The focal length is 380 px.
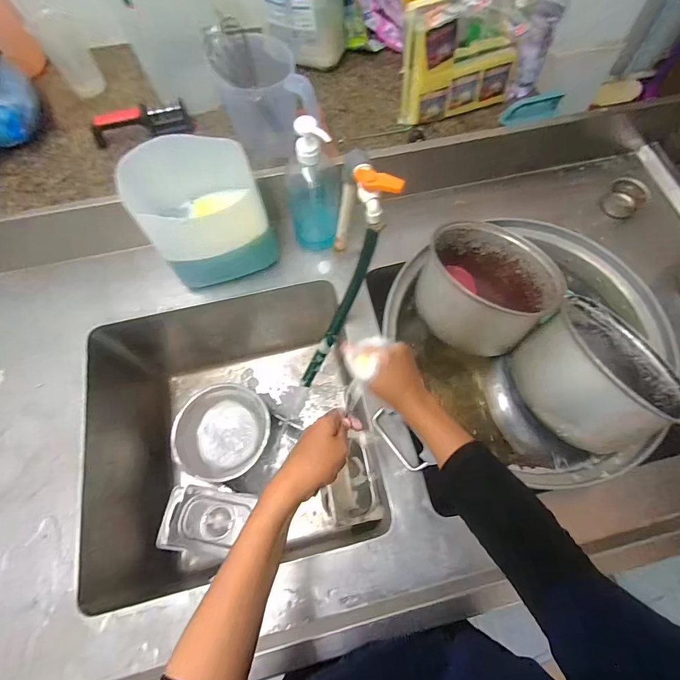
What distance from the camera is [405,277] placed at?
0.66m

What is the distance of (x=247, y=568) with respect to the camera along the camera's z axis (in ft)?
1.10

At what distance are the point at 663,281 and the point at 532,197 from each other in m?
0.31

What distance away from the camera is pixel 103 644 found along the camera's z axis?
1.669 feet

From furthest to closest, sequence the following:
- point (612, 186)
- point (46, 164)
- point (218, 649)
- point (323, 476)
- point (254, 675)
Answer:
point (46, 164)
point (612, 186)
point (254, 675)
point (323, 476)
point (218, 649)

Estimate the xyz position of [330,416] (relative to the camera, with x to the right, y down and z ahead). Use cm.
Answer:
(-1.0, 8.9, 44.0)

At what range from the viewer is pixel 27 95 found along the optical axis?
820mm

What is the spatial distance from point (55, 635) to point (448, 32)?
1.15 metres

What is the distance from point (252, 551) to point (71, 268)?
2.614 feet

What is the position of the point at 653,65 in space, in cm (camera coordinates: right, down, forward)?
(106.5, -92.9, 124.2)

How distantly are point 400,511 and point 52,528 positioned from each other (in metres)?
0.51

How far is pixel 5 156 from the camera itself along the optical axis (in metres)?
0.84

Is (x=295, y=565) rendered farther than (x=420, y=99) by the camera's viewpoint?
No

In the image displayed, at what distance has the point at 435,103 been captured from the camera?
0.81 metres

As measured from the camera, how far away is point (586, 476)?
0.53 m

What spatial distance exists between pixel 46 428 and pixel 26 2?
923mm

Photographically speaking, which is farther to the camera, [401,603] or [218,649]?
[401,603]

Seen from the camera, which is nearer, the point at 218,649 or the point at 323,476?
the point at 218,649

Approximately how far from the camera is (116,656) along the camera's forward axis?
1.653ft

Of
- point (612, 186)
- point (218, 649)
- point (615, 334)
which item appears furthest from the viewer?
point (612, 186)

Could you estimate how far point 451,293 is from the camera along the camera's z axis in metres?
0.58

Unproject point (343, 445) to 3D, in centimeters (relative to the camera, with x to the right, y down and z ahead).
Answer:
(0.5, 11.8, 41.7)

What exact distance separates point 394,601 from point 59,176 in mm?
1018
